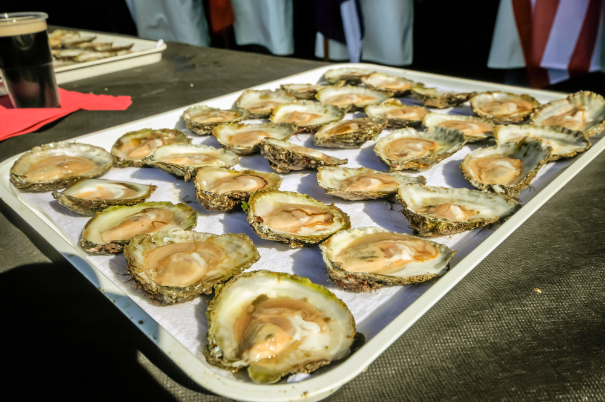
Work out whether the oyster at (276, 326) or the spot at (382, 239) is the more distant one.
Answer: spot at (382, 239)
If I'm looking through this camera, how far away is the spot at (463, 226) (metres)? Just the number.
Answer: 0.337
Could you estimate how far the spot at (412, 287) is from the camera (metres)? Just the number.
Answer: 0.296
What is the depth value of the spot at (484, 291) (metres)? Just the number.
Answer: 0.308
